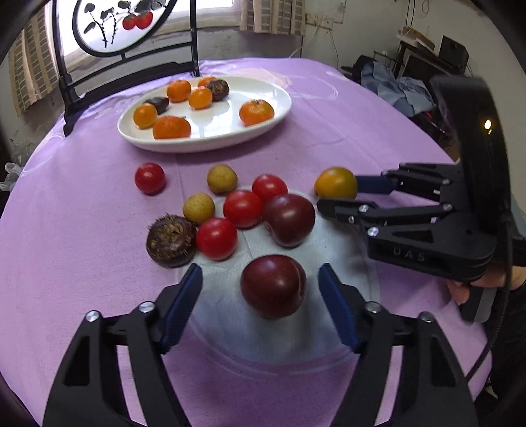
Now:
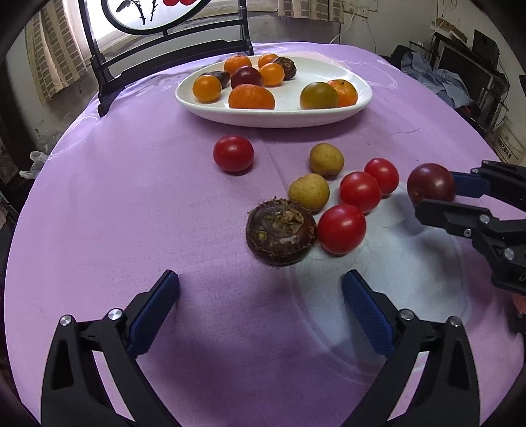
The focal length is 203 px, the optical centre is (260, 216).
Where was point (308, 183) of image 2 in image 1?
[192, 201]
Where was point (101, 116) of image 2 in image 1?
[66, 135]
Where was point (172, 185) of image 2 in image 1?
[107, 204]
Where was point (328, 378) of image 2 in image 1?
[205, 364]
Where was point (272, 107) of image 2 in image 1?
[188, 135]
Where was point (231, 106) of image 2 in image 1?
[154, 136]
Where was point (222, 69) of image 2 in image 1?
[164, 94]
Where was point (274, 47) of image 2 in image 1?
[225, 64]
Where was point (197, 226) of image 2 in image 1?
[119, 237]
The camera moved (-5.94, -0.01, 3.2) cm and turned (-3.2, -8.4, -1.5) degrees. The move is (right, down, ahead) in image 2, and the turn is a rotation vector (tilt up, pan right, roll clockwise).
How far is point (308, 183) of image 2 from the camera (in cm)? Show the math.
In image 1: (192, 201)
Lens distortion: small
Corrected for the turn = (192, 201) rotated by (3.2, 8.4, 1.5) degrees = (224, 189)
Disparity in x = 224 − 308 = -84 px
Pixels from centre = 224 − 260 = -36 px
Depth = (focal length × move right − pixels from centre × move ahead) ÷ disparity = (203 × (-5.94) − (-36) × 3.2) ÷ (-84) = (-1205.82 − (-115.2)) ÷ (-84) = -1090.62 ÷ (-84) = 13.0 cm
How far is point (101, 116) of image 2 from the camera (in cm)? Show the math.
In image 1: (66, 135)
Lens distortion: too large to triangulate
Depth by eye ≈ 29.2 cm
